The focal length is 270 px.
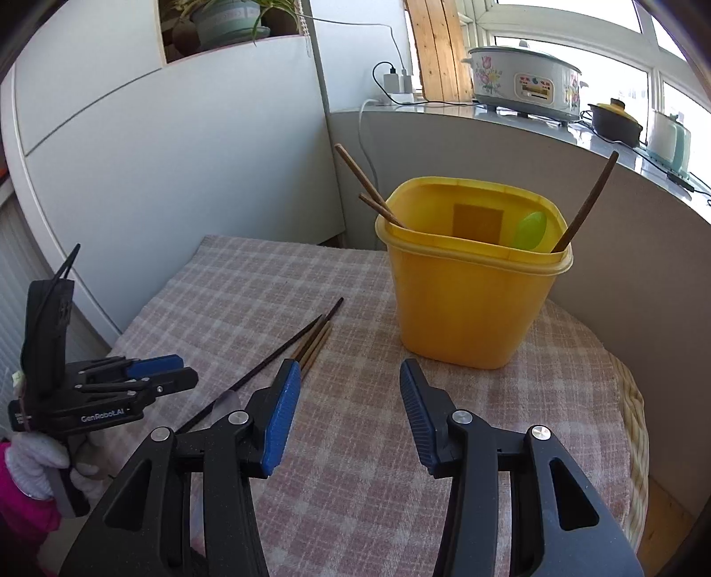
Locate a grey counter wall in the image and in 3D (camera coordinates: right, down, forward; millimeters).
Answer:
[533,156], at (223, -169, 245)

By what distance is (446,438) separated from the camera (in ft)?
0.23

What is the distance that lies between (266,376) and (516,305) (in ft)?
0.76

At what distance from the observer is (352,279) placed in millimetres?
350

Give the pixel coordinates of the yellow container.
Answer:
[462,306]

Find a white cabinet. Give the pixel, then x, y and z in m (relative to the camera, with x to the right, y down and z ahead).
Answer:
[156, 178], at (-0.347, -0.210, 0.365)

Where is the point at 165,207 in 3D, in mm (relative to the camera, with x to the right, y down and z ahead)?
(-343, -163, 403)

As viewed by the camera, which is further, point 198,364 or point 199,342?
point 199,342

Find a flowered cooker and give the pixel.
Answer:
[525,84]

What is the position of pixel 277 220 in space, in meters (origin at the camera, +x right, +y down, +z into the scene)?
(-0.162, -0.166, 0.577)

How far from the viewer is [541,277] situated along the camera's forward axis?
137 millimetres

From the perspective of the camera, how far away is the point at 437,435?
6.9cm

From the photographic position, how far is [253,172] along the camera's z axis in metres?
0.49

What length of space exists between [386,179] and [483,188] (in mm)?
304

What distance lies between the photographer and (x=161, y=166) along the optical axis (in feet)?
1.19

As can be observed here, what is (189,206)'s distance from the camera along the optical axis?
1.430ft

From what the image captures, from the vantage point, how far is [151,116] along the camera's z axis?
29.8 cm

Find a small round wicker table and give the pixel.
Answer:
(636, 426)

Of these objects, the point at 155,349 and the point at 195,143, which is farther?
the point at 195,143

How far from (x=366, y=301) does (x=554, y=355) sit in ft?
0.73

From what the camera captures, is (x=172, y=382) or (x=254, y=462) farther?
(x=172, y=382)

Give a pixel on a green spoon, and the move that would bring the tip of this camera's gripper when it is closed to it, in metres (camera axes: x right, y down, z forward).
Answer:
(529, 231), offset (0.150, -0.090, 0.062)

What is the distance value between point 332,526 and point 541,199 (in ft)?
1.01
